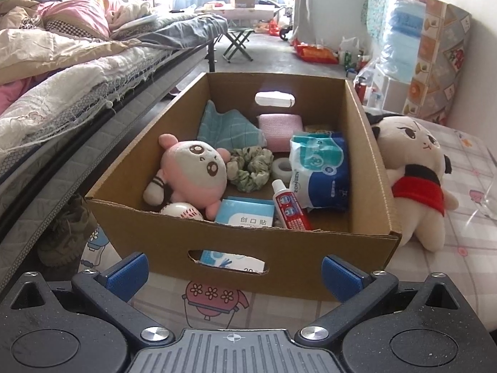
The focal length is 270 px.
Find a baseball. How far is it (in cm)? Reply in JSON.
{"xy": [183, 207], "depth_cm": 29.4}
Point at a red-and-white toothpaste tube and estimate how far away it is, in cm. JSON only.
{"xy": [289, 210], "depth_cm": 30.8}
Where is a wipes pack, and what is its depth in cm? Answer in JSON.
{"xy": [319, 157], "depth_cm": 34.6}
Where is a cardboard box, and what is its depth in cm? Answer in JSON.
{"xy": [364, 235], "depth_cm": 18.1}
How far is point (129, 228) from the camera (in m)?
0.241
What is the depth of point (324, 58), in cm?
214.8
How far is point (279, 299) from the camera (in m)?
0.262
